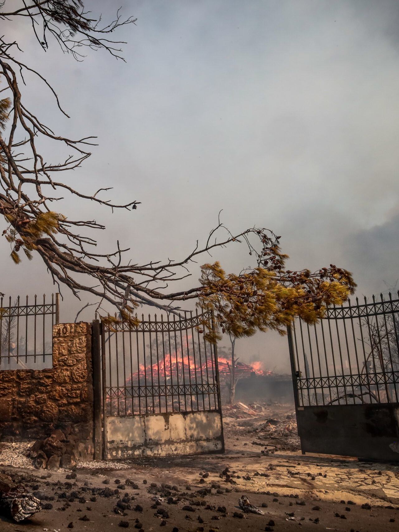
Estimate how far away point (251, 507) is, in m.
5.160
